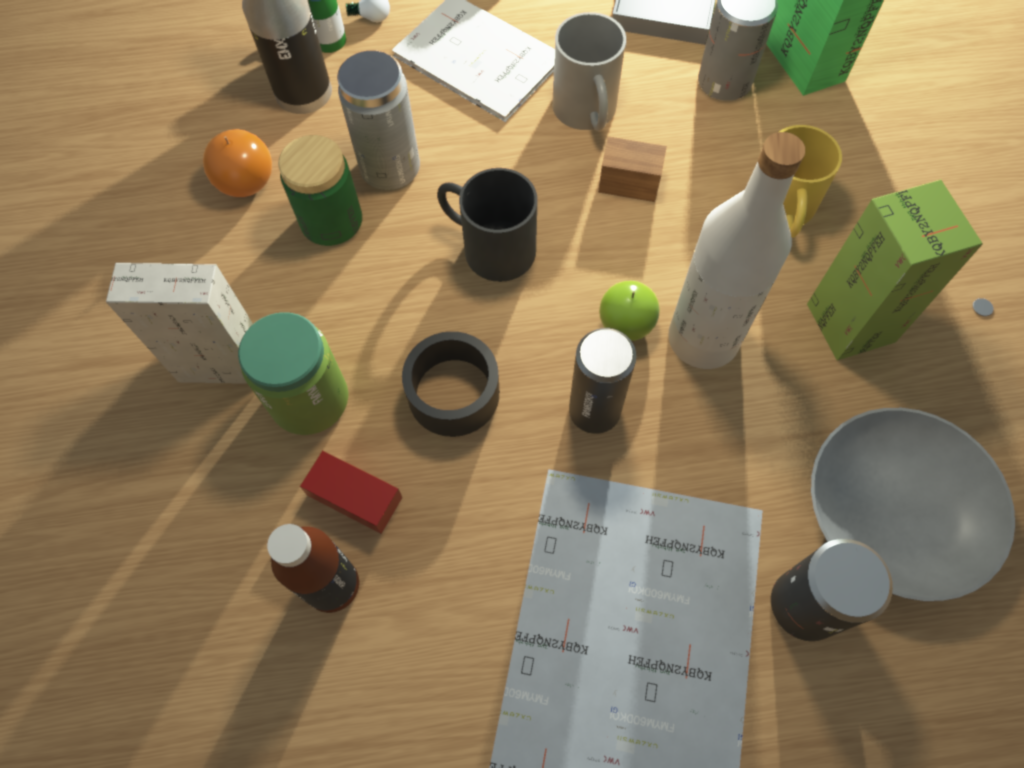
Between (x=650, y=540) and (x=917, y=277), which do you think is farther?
(x=650, y=540)

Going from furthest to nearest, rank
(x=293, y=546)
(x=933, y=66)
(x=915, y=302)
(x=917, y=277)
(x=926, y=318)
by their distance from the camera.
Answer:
(x=933, y=66) > (x=926, y=318) > (x=915, y=302) > (x=917, y=277) > (x=293, y=546)

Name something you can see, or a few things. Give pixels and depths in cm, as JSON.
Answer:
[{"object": "bulb", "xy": [369, 9], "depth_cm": 105.9}, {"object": "box", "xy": [892, 268], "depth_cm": 74.0}]

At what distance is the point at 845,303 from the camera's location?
2.731 feet

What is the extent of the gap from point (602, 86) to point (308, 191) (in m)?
0.336

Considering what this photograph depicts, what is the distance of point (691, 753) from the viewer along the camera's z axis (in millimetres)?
733

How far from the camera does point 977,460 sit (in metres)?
0.805

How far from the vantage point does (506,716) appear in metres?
0.746

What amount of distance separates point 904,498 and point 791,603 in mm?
186

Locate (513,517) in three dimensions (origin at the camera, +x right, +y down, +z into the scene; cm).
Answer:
(0.1, 12.9, 81.9)

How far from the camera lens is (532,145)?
1.002m

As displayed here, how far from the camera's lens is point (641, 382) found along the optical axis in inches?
34.47

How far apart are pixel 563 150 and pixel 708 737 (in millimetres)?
647

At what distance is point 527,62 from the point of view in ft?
3.411

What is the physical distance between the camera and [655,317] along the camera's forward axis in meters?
0.860

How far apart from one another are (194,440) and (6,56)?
60.5 cm

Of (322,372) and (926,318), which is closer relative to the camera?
(322,372)

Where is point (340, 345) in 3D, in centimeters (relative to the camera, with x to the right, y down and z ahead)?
(-18.1, -4.1, 89.7)
